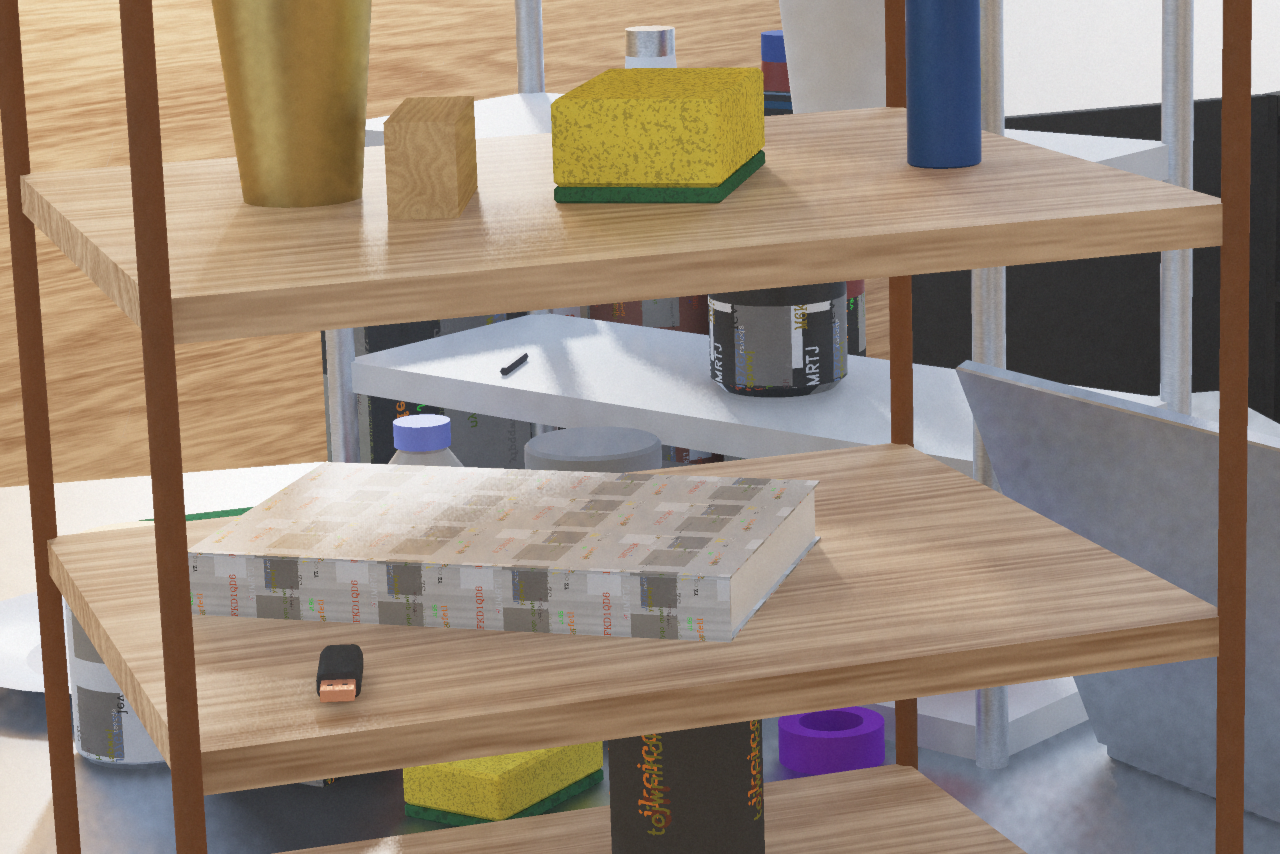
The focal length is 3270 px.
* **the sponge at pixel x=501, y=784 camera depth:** 5 ft.
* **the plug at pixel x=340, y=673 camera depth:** 4 ft.
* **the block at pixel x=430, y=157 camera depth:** 4 ft.
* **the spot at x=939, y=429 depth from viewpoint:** 5 ft.
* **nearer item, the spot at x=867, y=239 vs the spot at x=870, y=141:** The spot at x=867, y=239.
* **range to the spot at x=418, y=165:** 4 ft.
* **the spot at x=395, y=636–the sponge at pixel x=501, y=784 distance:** 1 ft.
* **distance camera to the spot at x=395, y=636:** 4 ft.
